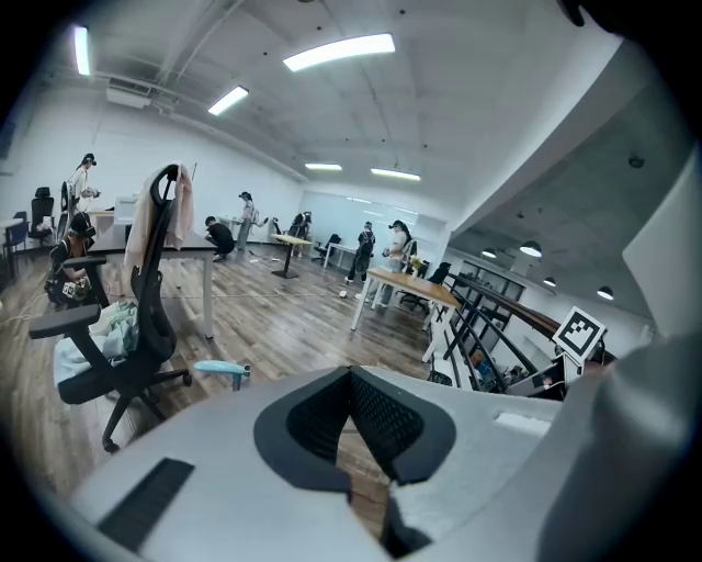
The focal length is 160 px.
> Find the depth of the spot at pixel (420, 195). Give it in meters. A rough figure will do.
4.32 meters.
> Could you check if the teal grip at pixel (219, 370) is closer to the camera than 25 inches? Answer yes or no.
Yes
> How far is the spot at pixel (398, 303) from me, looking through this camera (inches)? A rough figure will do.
I'd say 141 inches.
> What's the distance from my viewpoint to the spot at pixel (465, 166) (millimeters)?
That's 3101 millimeters.
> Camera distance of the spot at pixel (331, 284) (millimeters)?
Approximately 3508 millimeters.
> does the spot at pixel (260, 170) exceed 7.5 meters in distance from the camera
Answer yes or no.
No
